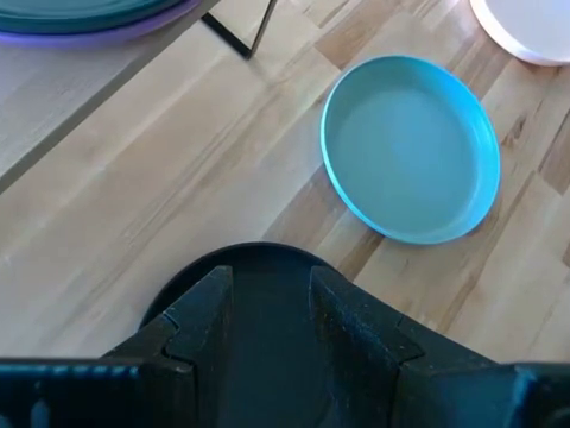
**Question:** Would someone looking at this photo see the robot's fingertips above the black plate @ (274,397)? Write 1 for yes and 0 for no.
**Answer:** 1

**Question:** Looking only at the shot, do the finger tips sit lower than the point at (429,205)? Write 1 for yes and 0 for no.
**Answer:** 1

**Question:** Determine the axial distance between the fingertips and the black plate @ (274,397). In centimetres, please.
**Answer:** 14cm

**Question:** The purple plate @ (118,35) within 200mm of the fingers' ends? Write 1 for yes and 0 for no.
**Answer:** 1

